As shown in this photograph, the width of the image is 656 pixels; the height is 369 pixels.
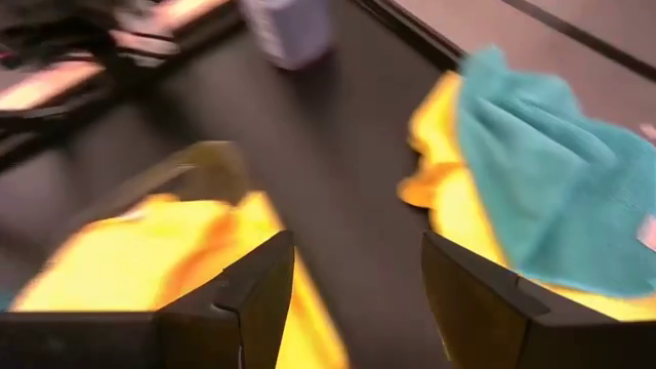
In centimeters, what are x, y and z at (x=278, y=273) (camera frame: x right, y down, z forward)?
(-1.2, 2.1, 8.1)

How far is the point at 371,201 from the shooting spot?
13.80 inches

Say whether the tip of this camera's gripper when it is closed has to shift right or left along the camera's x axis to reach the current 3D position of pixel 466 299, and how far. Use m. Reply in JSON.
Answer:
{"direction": "right", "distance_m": 0.022}

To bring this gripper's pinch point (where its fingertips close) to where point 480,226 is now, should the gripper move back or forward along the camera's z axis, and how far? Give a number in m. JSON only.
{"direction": "forward", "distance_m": 0.171}

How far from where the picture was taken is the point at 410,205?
1.112 feet

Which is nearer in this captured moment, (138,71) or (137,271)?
(137,271)

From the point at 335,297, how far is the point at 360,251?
5.0cm

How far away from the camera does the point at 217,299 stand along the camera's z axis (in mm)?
61

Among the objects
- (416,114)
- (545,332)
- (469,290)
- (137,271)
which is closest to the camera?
(545,332)

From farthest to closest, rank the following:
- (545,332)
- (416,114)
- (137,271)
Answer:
(416,114) → (137,271) → (545,332)

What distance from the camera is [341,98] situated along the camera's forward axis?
42.7 centimetres

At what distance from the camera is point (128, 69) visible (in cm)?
49.8

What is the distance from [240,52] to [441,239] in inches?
19.85

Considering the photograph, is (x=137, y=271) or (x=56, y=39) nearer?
(x=137, y=271)

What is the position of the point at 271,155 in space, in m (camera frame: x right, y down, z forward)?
(-0.070, -0.038, 0.407)

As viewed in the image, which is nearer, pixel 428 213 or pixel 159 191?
pixel 159 191

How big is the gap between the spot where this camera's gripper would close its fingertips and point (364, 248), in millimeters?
224

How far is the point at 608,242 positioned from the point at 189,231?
333 mm

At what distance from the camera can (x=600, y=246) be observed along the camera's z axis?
26.4 centimetres

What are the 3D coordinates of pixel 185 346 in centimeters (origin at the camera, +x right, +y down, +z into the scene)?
(-1.7, 2.0, 4.0)

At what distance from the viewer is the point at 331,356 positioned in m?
0.269

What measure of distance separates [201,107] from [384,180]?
29.2 cm

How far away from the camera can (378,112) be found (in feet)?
1.327

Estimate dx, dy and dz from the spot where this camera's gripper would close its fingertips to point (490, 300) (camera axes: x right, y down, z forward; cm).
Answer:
(2.3, 0.5, -4.1)

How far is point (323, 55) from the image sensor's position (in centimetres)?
47.4

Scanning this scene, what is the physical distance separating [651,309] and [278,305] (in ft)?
1.006

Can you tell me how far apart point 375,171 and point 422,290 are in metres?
0.134
